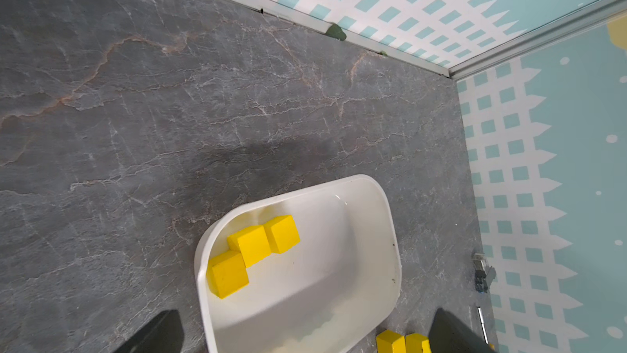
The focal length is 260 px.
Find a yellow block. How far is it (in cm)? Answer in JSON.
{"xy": [280, 228], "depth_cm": 28.1}
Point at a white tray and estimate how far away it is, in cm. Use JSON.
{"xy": [319, 295], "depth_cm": 33.4}
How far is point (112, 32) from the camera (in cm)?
23.7
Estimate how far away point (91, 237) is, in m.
0.212
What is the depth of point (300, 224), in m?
0.332
